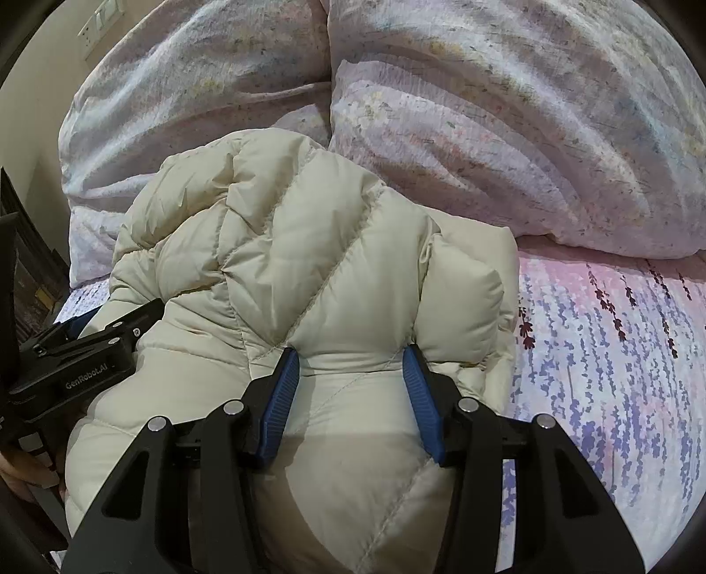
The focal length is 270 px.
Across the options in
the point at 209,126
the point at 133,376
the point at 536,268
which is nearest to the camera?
the point at 133,376

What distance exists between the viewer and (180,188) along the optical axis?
12.9 centimetres

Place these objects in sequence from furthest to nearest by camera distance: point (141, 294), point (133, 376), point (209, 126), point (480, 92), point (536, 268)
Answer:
point (209, 126) > point (536, 268) > point (141, 294) > point (480, 92) > point (133, 376)

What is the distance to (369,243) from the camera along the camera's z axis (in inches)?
4.21

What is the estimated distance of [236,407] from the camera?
0.071 m

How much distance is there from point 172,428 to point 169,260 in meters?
0.100

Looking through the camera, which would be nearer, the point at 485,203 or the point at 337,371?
the point at 337,371

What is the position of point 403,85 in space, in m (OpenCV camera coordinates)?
(0.035, -0.138, 0.147)

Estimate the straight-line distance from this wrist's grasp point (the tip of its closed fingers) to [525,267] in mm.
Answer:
146

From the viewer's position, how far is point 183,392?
0.301 ft

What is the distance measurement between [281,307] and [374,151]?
12.4 cm

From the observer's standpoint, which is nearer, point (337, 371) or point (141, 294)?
point (337, 371)

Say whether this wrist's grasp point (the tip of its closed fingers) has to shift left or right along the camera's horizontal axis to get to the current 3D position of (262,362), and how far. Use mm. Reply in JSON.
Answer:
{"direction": "left", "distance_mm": 41}

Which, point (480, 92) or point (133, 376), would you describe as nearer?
point (133, 376)

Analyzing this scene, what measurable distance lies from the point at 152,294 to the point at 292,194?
0.406 ft

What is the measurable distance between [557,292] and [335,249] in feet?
0.525

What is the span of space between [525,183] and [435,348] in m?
0.125

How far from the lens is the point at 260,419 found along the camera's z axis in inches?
2.76

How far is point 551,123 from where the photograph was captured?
110 millimetres

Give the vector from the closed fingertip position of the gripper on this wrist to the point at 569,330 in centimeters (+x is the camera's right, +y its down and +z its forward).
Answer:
(14.0, -0.9, 0.5)

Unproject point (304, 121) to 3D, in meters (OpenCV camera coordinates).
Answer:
(-0.044, -0.152, 0.214)

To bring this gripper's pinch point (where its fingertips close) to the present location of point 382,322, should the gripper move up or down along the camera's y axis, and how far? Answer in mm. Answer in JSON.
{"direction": "up", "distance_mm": 23}

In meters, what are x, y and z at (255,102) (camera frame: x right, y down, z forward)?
(-0.087, -0.168, 0.194)

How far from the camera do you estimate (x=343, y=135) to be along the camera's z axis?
18.1 cm

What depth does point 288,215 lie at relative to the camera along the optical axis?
11.1 centimetres

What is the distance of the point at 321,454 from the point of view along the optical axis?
0.256 feet

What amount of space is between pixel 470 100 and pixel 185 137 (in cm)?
25.1
